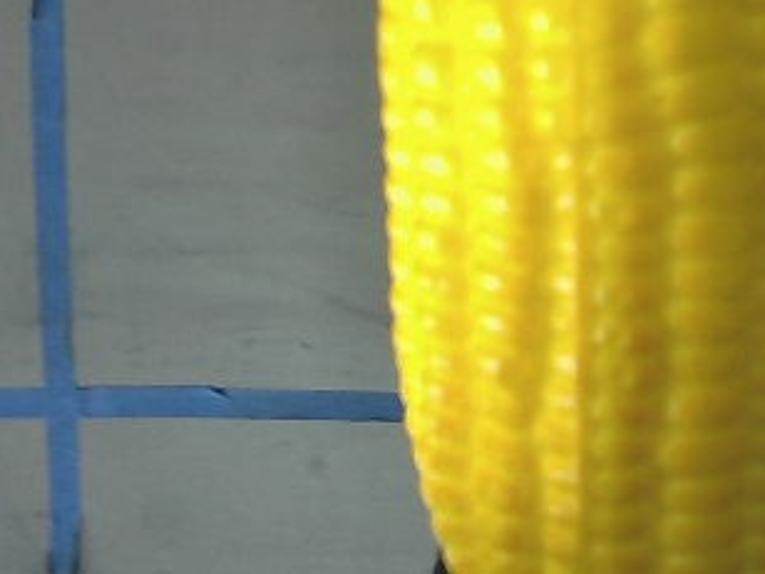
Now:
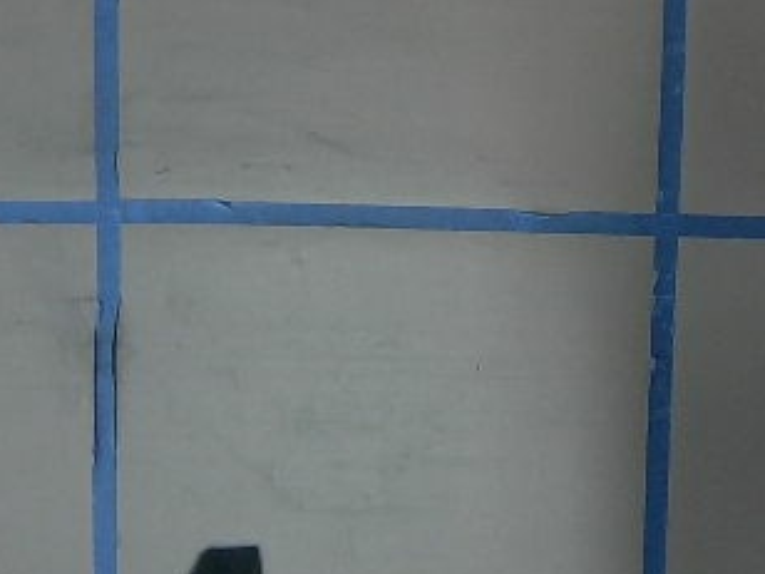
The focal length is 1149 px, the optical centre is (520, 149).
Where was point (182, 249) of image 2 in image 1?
[163, 451]
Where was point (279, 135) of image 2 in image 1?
[293, 303]
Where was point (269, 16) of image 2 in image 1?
[278, 144]
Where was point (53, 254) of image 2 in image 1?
out of view
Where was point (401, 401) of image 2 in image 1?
out of view
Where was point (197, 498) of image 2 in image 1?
out of view
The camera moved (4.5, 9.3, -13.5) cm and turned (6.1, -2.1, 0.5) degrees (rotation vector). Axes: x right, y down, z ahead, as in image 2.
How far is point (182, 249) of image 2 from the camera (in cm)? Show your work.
Match in image 1: (163, 451)
Lens distortion: small
Corrected for the turn = (163, 451) rotated by (-6.1, 2.1, -0.5) degrees = (200, 585)
Disparity in y = 585 - 249 = 336 px
Pixels from centre = 585 - 149 = 436 px
Depth = (focal length * move down - pixels from centre * move ahead) / disparity = (1149 * 9.3 - 436 * (-13.5)) / 336 = (10685.7 - (-5886)) / 336 = 16571.7 / 336 = 49.3 cm
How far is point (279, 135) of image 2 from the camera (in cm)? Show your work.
Match in image 1: (293, 303)
Lens distortion: small
Corrected for the turn = (293, 303) rotated by (-6.1, 2.1, -0.5) degrees = (334, 430)
Disparity in y = 430 - 135 = 295 px
Pixels from centre = 430 - 149 = 281 px
Depth = (focal length * move down - pixels from centre * move ahead) / disparity = (1149 * 9.3 - 281 * (-13.5)) / 295 = (10685.7 - (-3793.5)) / 295 = 14479.2 / 295 = 49.1 cm
